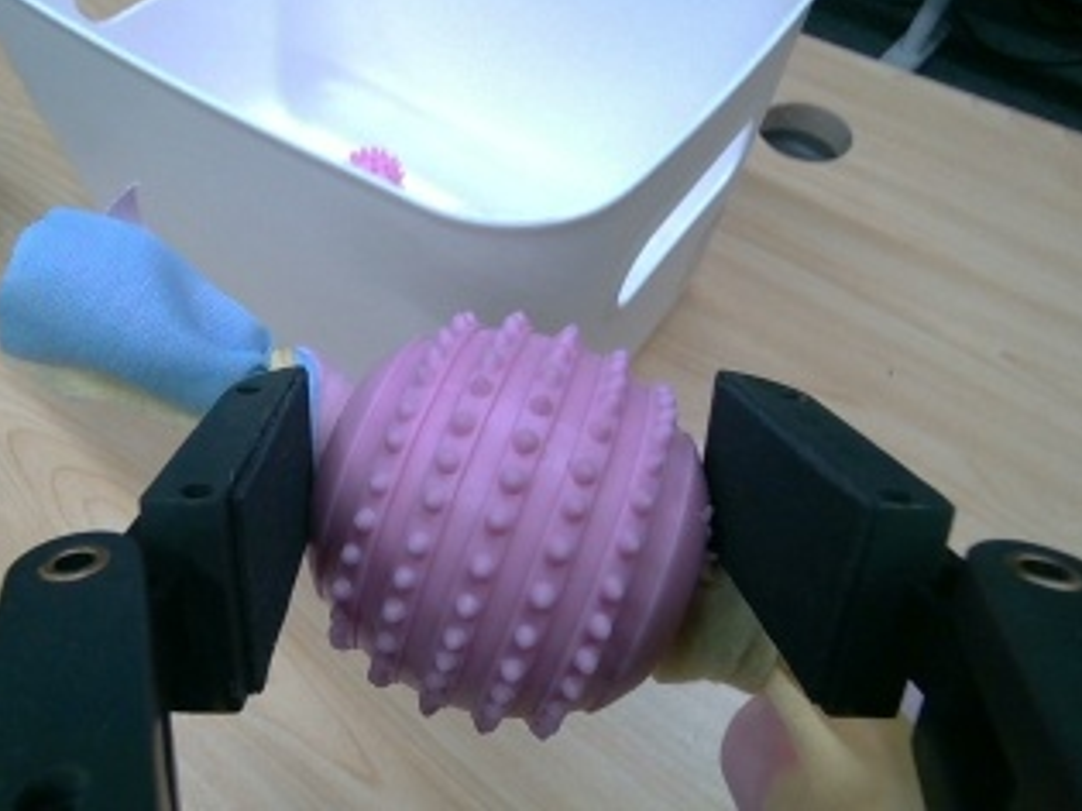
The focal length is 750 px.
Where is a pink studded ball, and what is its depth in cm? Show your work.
Location: (513, 493)
Edge pixels: (320, 460), (691, 584)
Size in pixels = √((691 − 320)² + (584 − 460)²) = 391 px
True size ≈ 5.0 cm
Distance from the camera = focal length × true size ÷ size in pixels = 750 × 5.0 ÷ 391 = 9.6 cm
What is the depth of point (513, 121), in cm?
36.7
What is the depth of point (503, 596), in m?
0.087
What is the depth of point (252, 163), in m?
0.194
